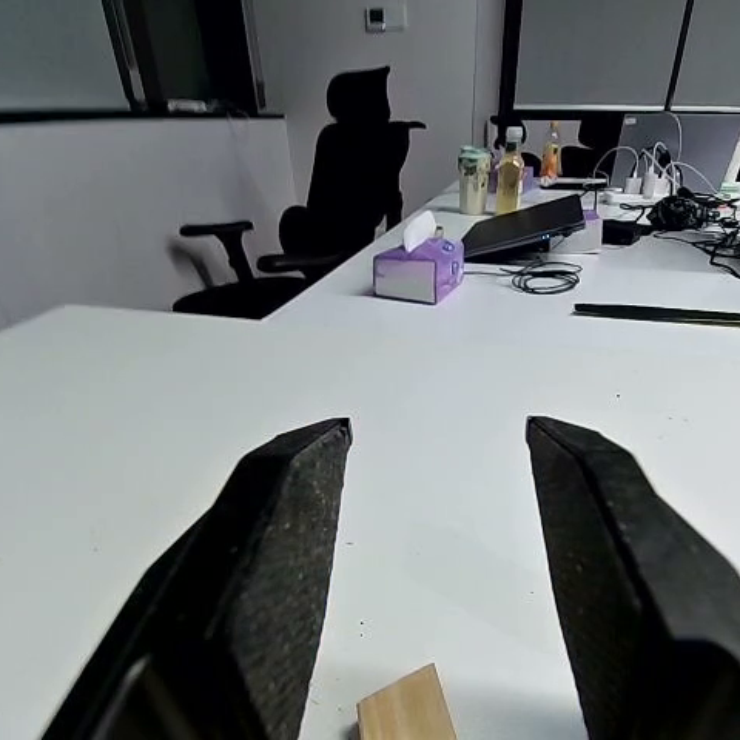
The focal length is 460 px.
Looking at this picture, how long is the purple tissue box at pixel [421, 276] in mm? Tell me briefly.

It measures roughly 129 mm.

how wide the purple tissue box at pixel [421, 276] is in mm? Tell me briefly.

The purple tissue box at pixel [421, 276]: about 69 mm.

What's the depth of the purple tissue box at pixel [421, 276] in this frame in mm? Tell me briefly.

Estimated at 610 mm.

